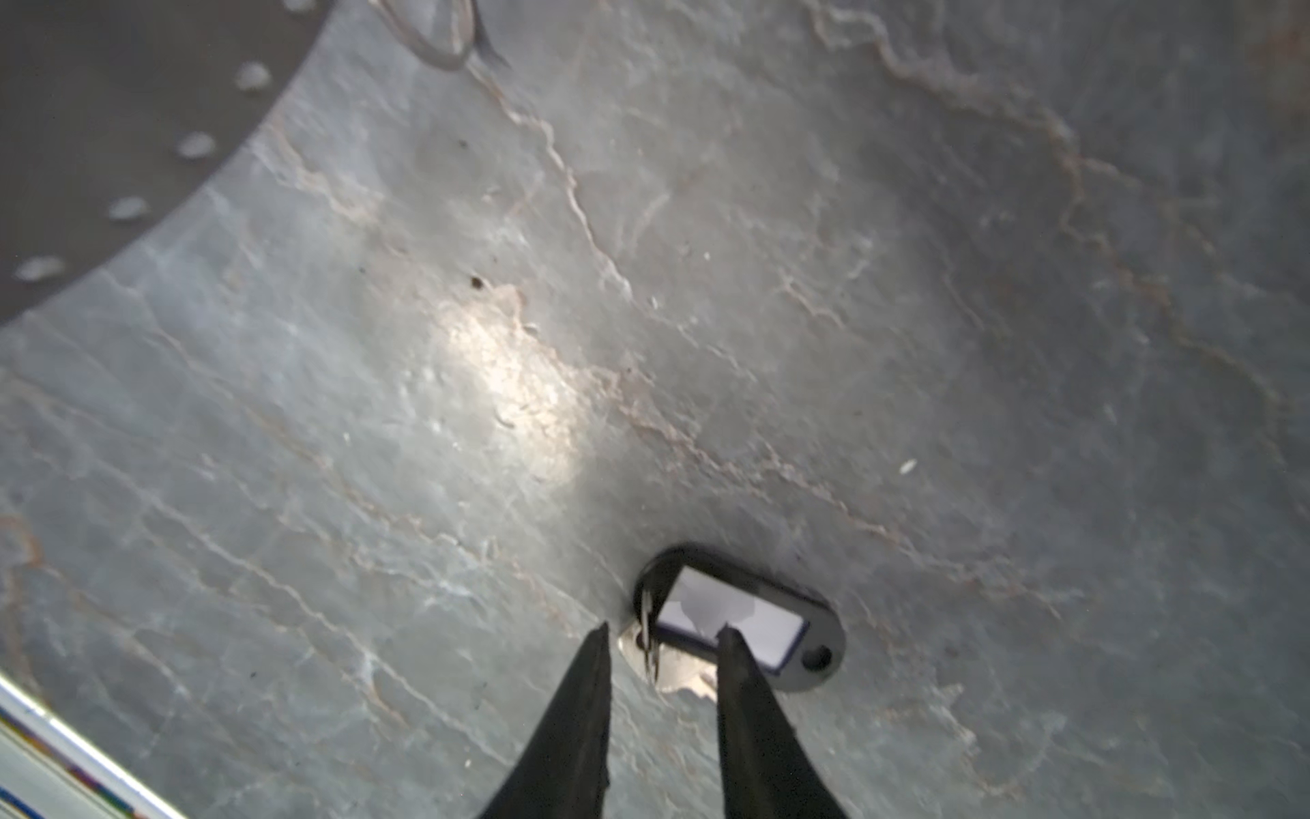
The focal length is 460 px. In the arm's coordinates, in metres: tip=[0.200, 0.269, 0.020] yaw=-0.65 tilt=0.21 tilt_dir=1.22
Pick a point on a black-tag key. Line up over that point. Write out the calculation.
Black-tag key: at (752, 620)
Spot straight below the gripper: (658, 631)
Error right in the image ≈ 0.021 m
Error up in the image ≈ 0.004 m
Image right, in the arm's axes = (cos(yaw), sin(yaw)) = (cos(-0.65), sin(-0.65)) = (0.796, -0.605)
Image up, in the arm's axes = (-sin(yaw), cos(yaw)) = (0.605, 0.796)
Move = error right * image right + error up * image up = 0.021 * (0.796, -0.605) + 0.004 * (0.605, 0.796) = (0.019, -0.010) m
Goal = tip + move = (0.200, 0.269) + (0.019, -0.010) = (0.219, 0.259) m
Distance to move = sqrt(0.019^2 + (-0.010)^2) = 0.021 m
Lined up to begin with (within 0.02 m)? 0.021 >= 0.02, so no
